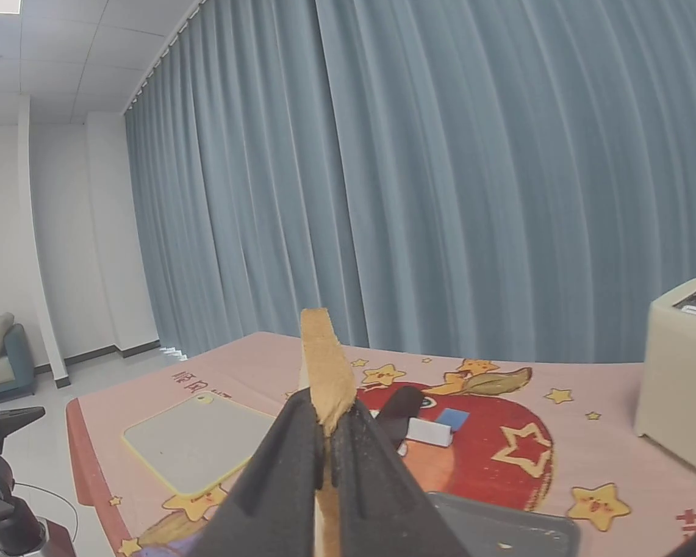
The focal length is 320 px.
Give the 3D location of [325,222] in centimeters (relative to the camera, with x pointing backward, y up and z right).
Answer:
(-134.3, 24.0, -9.7)

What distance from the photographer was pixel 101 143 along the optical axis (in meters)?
2.824

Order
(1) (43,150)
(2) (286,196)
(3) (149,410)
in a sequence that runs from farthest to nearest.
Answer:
(1) (43,150), (2) (286,196), (3) (149,410)

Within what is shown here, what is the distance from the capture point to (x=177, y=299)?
8.742ft

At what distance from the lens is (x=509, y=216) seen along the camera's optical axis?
910mm

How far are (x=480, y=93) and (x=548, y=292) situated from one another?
2.155 feet

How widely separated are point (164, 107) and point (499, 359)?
9.735 ft

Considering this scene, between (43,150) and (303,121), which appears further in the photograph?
(43,150)

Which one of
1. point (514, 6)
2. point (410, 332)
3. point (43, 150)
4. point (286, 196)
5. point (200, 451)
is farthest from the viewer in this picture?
point (43, 150)

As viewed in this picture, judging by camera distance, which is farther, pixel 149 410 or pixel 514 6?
pixel 514 6

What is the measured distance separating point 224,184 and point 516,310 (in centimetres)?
169.6

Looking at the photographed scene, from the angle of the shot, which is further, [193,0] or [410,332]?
[193,0]

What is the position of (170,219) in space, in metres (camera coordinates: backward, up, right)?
(-2.452, 0.480, -1.528)

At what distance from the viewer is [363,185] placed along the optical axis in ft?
3.900

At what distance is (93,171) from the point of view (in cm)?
279.8

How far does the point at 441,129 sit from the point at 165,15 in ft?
7.765

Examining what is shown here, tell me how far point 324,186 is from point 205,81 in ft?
4.383

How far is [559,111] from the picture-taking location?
0.735m

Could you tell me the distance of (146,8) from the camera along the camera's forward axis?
1517mm

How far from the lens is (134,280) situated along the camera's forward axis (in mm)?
3166

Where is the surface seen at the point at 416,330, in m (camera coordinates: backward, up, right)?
(-1.204, -0.200, 0.260)

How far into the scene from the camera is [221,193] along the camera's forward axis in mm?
1847

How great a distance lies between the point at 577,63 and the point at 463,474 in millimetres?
1042
